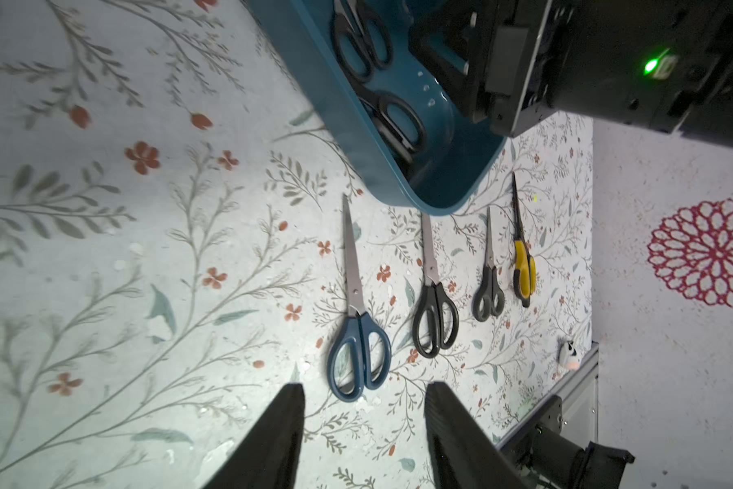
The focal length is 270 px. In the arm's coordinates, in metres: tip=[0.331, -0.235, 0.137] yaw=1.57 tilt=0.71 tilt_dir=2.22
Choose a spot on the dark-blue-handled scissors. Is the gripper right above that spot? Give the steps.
Dark-blue-handled scissors: pixel (359, 327)
Going straight down, the gripper lands at: (274, 306)
Gap right in the image ≈ 0.069 m
Gap up in the image ≈ -0.026 m
Image right, in the arm's axes = (cos(yaw), sin(yaw)) = (cos(1.57), sin(1.57)) = (0.001, 1.000)
Image up, in the arm's axes = (-sin(yaw), cos(yaw)) = (-1.000, 0.001)
Move = gap right × image right + gap up × image up = 0.069 × (0.001, 1.000) + (-0.026) × (-1.000, 0.001) = (0.026, 0.069) m
Target = tip + move = (0.331, -0.235) + (0.026, 0.069) = (0.357, -0.166) m
Distance to move = √(0.026² + 0.069²) = 0.074 m
Lined up (within 0.02 m)? 0.074 ≥ 0.02, so no
